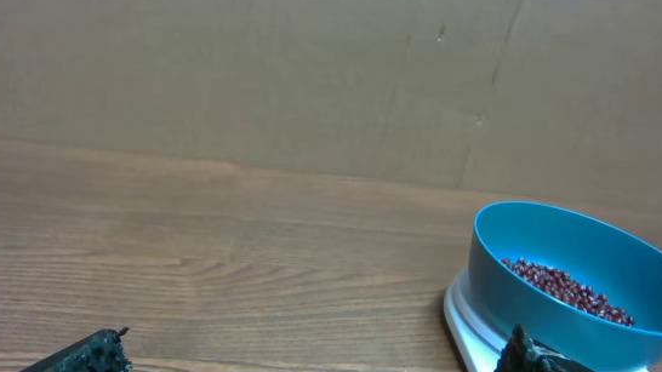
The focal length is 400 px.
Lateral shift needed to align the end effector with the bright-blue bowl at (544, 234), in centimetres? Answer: right by 22.2 cm
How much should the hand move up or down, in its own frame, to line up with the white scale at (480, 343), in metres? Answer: down by 0.159 m
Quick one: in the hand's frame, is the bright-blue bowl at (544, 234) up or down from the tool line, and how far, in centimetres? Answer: down by 11.6 cm
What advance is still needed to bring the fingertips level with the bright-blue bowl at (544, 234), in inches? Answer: 10.5 in
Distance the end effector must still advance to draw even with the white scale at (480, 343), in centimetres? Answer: 16.5 cm
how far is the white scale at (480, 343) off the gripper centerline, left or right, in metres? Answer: right by 0.129 m
